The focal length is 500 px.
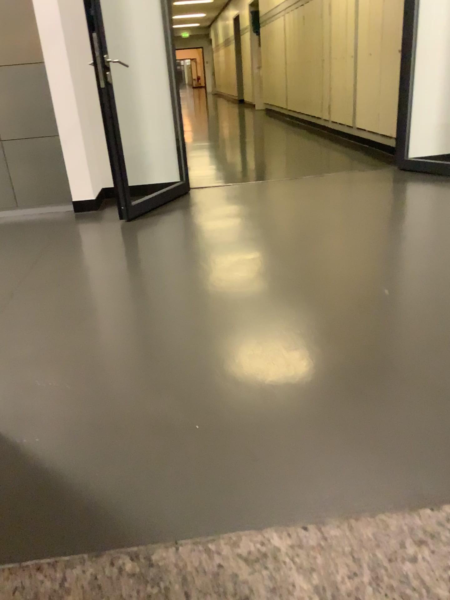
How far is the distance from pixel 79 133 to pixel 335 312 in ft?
9.02

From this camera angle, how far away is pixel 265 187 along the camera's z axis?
13.9ft

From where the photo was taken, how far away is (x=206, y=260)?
8.94ft

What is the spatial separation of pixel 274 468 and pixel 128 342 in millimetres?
876

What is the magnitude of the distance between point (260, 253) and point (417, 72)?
2605mm

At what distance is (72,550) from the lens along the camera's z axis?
3.56 ft

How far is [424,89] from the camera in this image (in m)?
4.25

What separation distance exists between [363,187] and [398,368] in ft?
8.78

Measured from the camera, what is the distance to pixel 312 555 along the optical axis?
1023 mm

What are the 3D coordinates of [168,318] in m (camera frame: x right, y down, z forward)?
(-0.23, 0.11, 2.10)

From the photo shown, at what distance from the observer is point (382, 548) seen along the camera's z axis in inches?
40.4

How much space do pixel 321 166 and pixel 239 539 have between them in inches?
168

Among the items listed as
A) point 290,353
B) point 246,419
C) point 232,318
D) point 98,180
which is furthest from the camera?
point 98,180

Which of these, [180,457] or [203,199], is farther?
[203,199]

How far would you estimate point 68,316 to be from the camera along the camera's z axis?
7.19 ft

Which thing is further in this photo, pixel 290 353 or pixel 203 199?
pixel 203 199

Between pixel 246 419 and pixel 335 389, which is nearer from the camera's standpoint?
pixel 246 419

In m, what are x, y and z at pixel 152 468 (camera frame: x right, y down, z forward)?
(-0.19, 0.46, 1.29)

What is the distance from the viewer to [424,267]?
94.5 inches

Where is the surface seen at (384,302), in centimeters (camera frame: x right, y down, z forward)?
(68, 4, 210)

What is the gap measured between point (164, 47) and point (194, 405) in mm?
3312

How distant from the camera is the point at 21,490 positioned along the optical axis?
1256 mm

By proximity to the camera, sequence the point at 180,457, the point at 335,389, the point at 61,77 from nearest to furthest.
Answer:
the point at 180,457 < the point at 335,389 < the point at 61,77
